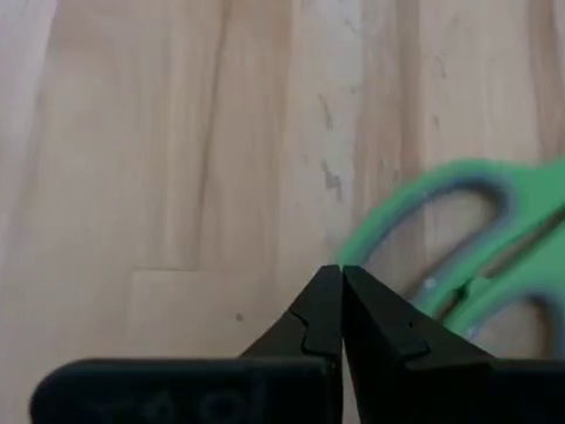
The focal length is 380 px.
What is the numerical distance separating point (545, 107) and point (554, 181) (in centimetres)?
2.5

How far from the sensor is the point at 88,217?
0.124 m

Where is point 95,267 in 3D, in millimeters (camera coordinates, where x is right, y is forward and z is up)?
(-57, 120, -17)

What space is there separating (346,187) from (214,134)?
4.6 cm

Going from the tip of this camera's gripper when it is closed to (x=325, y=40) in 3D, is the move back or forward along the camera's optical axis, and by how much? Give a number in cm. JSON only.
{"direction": "forward", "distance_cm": 2.2}

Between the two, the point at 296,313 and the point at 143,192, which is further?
the point at 143,192

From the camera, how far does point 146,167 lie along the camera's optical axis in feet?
0.413

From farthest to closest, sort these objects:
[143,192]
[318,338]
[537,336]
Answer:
[143,192]
[537,336]
[318,338]

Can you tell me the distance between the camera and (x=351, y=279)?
0.304 ft

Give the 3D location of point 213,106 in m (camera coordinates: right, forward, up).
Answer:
(-0.023, 0.128, 0.035)

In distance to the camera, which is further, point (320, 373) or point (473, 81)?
point (473, 81)

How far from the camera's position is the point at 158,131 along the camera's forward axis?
12.8cm

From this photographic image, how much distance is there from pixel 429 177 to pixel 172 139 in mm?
83

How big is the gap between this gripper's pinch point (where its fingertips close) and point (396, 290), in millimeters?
18

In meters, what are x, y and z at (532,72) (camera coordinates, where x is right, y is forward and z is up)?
(0.082, 0.120, 0.046)

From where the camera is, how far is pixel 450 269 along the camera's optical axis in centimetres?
10.9

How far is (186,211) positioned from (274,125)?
0.130ft

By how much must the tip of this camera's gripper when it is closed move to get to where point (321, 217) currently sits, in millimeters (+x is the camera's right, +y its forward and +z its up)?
(-4, 9, 18)

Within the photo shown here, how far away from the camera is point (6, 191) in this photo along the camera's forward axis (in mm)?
129

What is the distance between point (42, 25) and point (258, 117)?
0.286 feet

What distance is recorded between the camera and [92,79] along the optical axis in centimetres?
13.5

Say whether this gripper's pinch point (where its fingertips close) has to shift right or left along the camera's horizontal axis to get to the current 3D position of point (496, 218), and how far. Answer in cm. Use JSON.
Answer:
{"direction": "right", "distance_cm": 4.8}

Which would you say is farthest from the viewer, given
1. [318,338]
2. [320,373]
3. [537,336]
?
[537,336]

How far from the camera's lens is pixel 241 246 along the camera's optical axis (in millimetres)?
118

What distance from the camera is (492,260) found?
10.9cm

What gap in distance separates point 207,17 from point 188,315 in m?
0.102
